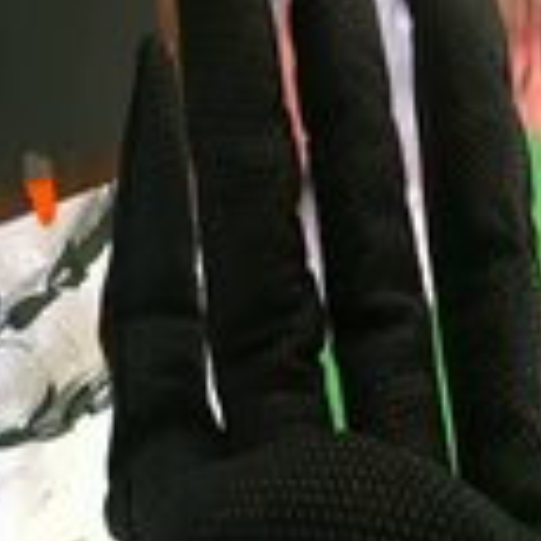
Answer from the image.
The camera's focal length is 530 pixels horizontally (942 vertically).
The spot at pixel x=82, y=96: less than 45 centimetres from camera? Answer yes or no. yes
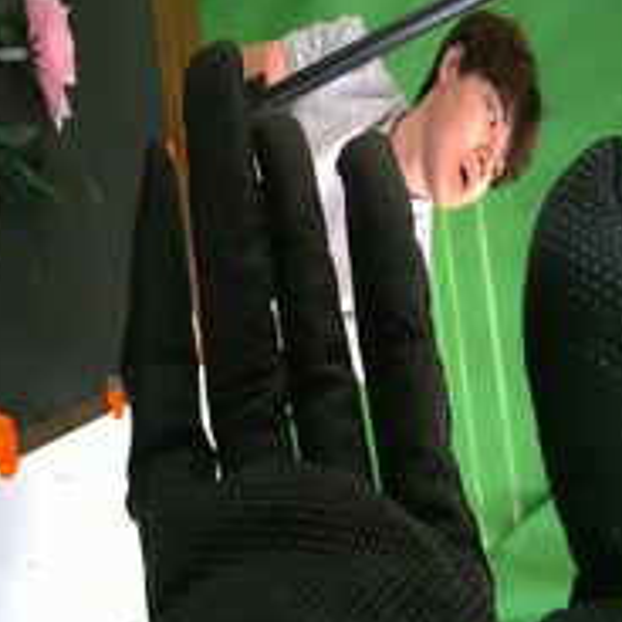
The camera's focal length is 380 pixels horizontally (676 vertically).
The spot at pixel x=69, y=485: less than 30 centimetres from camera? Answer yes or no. yes
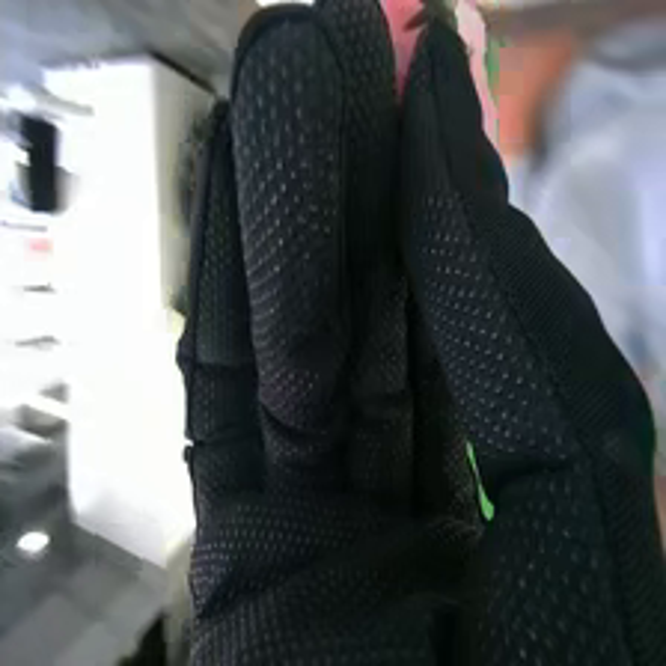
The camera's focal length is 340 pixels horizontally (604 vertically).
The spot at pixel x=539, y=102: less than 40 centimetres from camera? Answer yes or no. no
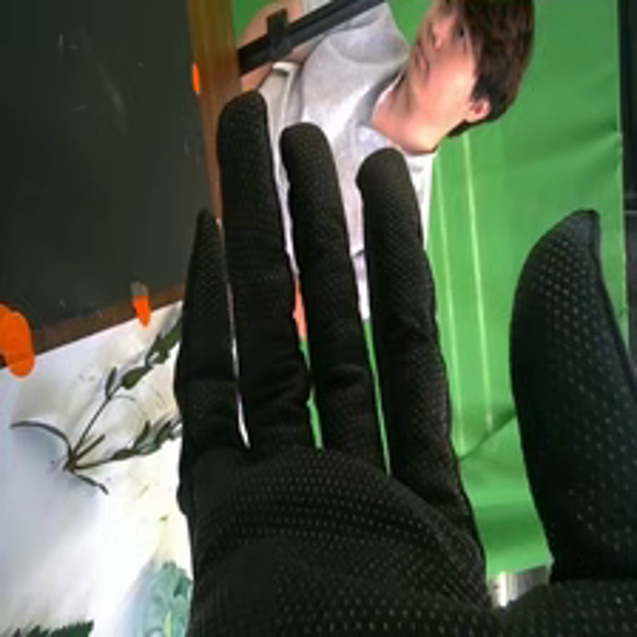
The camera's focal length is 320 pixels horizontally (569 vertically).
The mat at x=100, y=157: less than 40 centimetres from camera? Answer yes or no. yes
